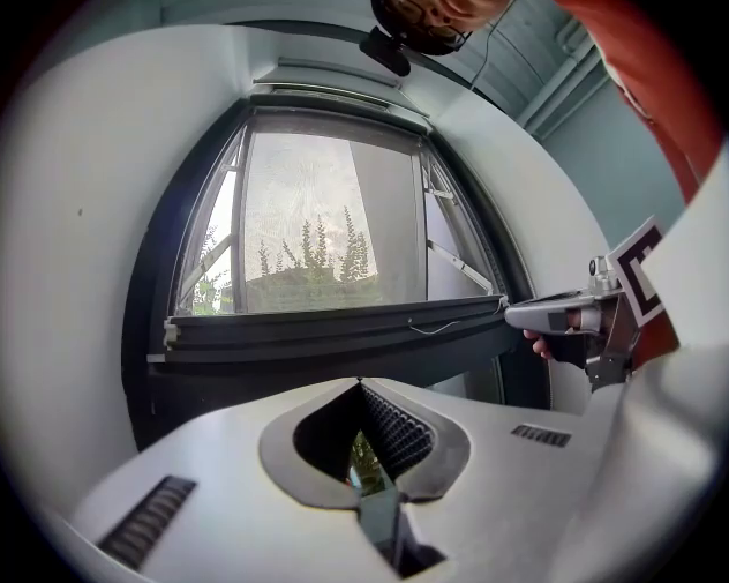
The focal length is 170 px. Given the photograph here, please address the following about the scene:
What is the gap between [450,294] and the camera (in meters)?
0.596

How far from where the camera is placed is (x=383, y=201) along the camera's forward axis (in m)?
0.639

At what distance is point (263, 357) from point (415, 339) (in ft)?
0.685

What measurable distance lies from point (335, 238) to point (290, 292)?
237 mm

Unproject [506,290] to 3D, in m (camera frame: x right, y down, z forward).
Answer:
(0.359, -0.003, 0.371)

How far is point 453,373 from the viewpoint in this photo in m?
0.267

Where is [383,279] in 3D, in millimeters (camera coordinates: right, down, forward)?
(73, -44, 665)

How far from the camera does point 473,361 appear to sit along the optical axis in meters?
0.288

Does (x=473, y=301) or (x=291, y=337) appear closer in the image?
(x=291, y=337)

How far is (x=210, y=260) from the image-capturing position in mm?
311

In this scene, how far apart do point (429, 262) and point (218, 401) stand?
722 millimetres

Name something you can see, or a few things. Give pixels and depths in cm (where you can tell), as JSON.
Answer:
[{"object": "window", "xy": [152, 262]}, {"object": "insect screen", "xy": [331, 216], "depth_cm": 57.2}]

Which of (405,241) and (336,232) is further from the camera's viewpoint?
(405,241)

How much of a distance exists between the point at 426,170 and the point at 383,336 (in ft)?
2.370

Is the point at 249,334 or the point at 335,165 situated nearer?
the point at 249,334

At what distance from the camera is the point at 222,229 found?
15.12 inches

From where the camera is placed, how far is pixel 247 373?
175mm

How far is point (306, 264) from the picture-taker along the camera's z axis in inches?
21.92
